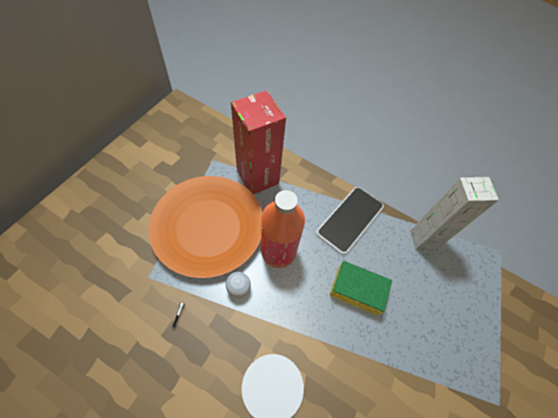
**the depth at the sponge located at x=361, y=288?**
About 56.0 centimetres.

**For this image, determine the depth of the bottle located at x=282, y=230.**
About 48.3 centimetres.

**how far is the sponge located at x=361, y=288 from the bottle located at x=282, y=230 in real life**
About 18.3 centimetres.

